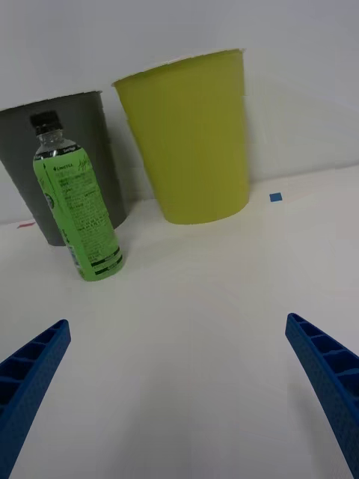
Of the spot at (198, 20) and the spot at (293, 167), the spot at (198, 20) is higher.
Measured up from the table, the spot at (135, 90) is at eight inches.
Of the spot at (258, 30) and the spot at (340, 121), the spot at (340, 121) is lower.
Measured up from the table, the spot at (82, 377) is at zero inches.
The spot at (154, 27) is twelve inches above the table.
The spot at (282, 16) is eleven inches above the table.
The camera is seven inches above the table.
